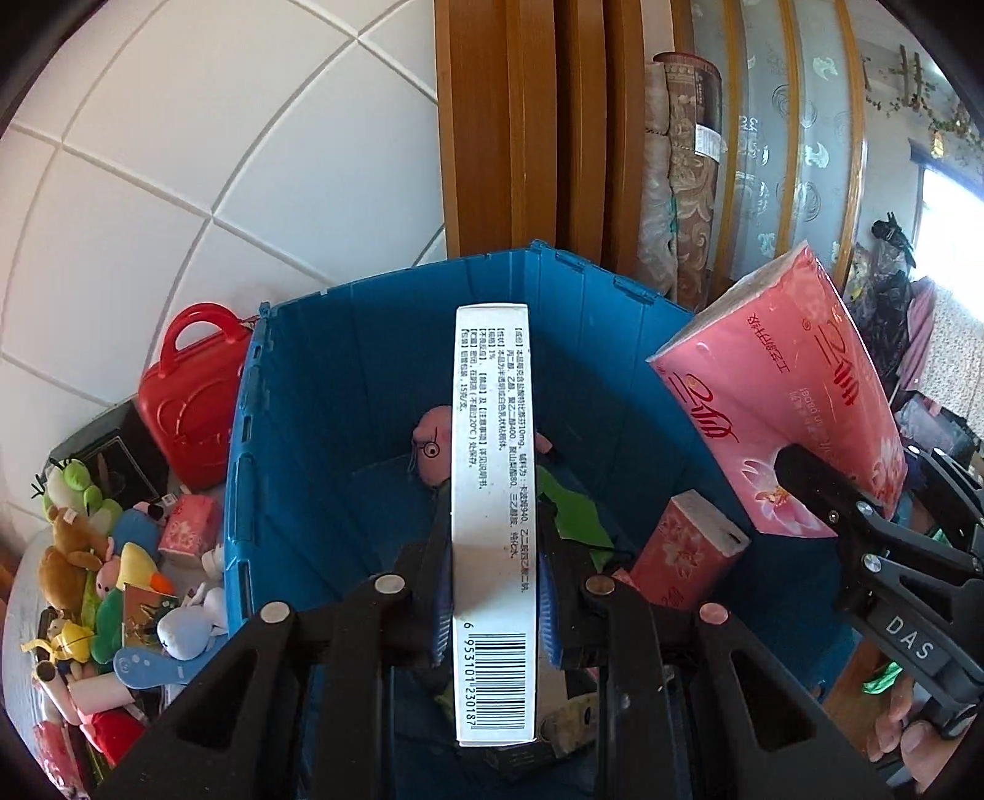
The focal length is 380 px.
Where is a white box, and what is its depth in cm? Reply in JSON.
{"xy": [493, 490], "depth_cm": 9.7}
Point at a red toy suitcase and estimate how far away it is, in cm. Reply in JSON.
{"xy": [186, 398], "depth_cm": 43.5}
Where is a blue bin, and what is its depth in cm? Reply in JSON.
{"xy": [343, 370], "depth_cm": 48.4}
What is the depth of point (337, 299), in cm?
43.4
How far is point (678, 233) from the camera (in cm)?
85.4
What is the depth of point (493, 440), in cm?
10.0
